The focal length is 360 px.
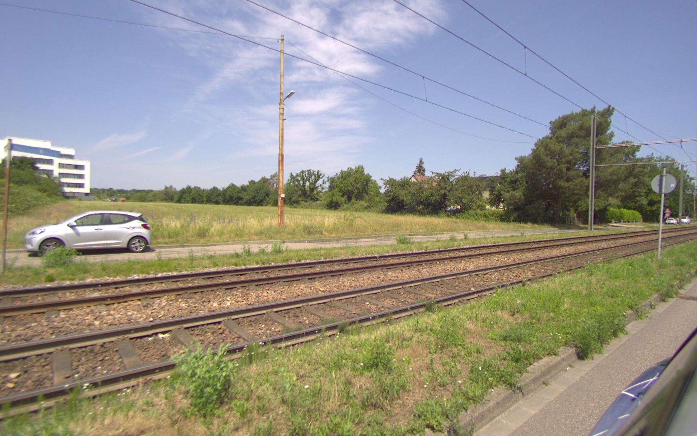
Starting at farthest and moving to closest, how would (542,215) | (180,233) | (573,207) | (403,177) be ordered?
(403,177), (573,207), (542,215), (180,233)

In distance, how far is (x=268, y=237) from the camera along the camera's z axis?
62.6 feet

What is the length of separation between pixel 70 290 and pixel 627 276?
1162 centimetres

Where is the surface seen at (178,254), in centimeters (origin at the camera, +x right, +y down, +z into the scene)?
(-569, 135, 1240)

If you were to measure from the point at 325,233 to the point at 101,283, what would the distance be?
14892 millimetres

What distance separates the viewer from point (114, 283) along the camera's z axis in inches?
304

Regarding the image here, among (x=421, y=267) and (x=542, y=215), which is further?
(x=542, y=215)

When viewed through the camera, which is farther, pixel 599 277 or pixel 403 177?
pixel 403 177

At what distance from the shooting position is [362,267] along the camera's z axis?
10269 mm

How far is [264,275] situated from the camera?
9492 millimetres

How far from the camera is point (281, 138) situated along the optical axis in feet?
69.9

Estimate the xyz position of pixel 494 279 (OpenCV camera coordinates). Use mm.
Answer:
(3971, 1658, 9489)

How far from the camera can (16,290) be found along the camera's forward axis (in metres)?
6.75

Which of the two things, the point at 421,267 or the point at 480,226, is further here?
the point at 480,226

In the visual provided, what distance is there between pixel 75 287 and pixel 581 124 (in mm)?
50150

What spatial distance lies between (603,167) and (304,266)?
1674 inches

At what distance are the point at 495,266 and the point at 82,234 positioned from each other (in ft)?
44.5

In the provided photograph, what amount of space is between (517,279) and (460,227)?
2279cm

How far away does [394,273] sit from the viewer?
32.3ft

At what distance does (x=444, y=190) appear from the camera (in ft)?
181

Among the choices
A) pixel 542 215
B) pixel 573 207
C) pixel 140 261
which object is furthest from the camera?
pixel 573 207

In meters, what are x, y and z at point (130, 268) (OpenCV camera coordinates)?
(-5.27, 1.31, 8.91)

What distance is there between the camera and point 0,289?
7.13 metres
